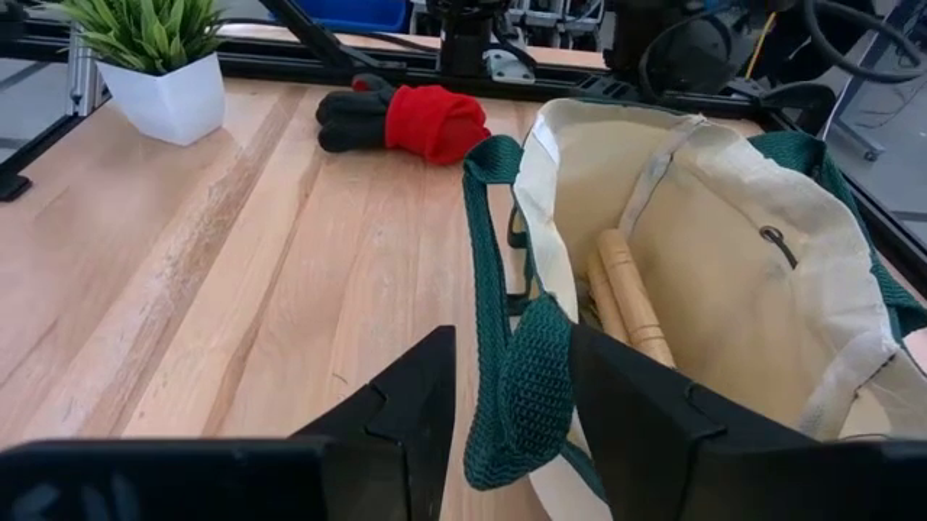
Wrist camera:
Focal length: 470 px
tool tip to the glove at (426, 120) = 33cm
